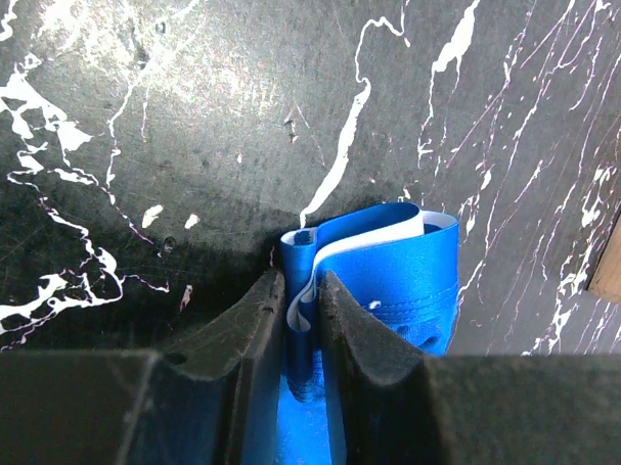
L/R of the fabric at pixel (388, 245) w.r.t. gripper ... right
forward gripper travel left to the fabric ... 0.7 centimetres
